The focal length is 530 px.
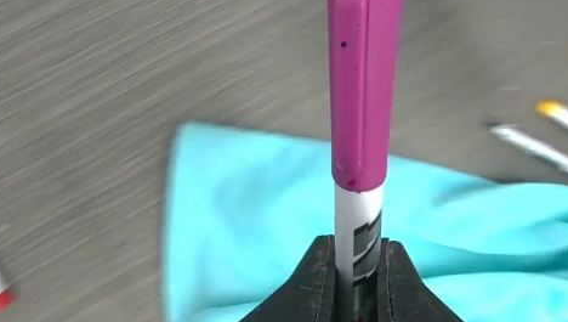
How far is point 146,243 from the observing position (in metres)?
0.315

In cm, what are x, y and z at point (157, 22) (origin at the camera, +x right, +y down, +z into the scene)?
(-7.0, -7.7, 31.3)

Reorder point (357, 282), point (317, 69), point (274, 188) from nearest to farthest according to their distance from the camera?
point (357, 282) → point (274, 188) → point (317, 69)

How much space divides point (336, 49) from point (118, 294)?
10.63 inches

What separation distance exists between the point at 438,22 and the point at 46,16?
22.6 centimetres

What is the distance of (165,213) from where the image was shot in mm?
316

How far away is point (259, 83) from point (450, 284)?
16.7 centimetres

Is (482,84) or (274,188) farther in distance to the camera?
(482,84)

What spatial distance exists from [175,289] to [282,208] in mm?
77

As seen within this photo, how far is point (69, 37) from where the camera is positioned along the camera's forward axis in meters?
0.309

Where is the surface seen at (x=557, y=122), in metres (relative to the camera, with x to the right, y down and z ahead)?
(0.186, -0.027, 0.335)

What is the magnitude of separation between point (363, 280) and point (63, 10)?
0.263 meters

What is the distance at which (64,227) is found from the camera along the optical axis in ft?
1.022

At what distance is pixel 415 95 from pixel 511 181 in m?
0.088

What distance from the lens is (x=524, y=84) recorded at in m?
0.333

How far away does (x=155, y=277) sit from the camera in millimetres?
316

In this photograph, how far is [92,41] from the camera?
12.21 inches

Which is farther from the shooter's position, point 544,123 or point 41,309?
point 544,123

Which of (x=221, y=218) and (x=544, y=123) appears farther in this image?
(x=544, y=123)

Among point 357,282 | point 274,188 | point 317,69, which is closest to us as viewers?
point 357,282

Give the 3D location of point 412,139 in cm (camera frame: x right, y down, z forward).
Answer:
(8.2, -1.4, 32.7)

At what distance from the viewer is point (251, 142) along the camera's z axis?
11.98 inches

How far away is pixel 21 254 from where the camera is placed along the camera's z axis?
310 millimetres
